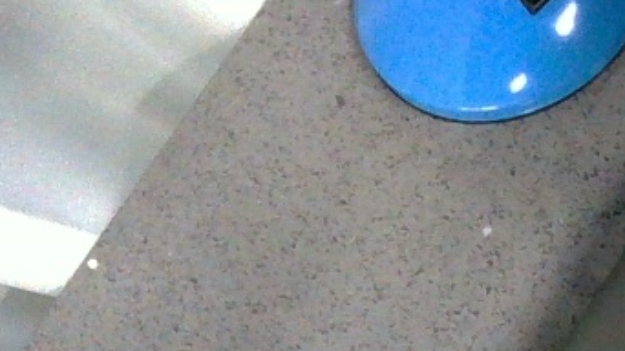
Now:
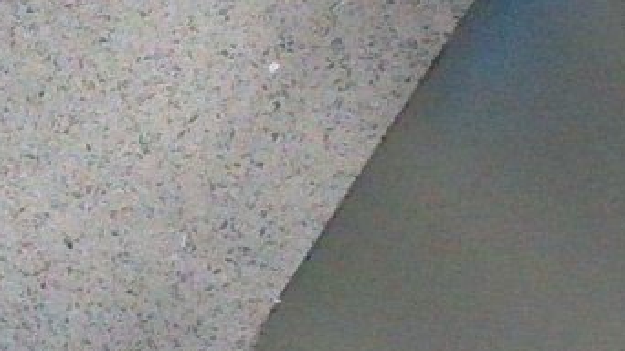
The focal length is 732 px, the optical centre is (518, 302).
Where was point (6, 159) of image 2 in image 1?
[265, 299]
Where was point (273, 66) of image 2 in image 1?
[486, 230]
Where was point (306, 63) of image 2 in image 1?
[514, 228]
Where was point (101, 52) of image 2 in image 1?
[342, 212]
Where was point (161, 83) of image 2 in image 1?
[392, 240]
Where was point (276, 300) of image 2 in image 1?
out of view
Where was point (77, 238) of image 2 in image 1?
out of view
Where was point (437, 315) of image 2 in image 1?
out of view
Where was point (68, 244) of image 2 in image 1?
out of view
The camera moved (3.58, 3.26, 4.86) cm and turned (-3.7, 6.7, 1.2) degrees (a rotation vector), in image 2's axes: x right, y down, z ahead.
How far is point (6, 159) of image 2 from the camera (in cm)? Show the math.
Match in image 1: (265, 299)
Lens distortion: too large to triangulate
Depth by eye ≈ 26.6 cm
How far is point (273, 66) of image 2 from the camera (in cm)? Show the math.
Match in image 1: (486, 230)
Lens distortion: small
With the camera's turn undone = (486, 230) rotated by (3.7, -6.7, -1.2) degrees = (397, 182)
Shift in x = 397 - 273 = 124 px
Pixels from centre = 397 - 518 = -121 px
Depth = (focal length * move right - pixels from centre * move ahead) / shift = (732 * 3.58 - (-121) * 4.86) / 124 = (2620.56 - (-588.06)) / 124 = 3208.62 / 124 = 25.9 cm
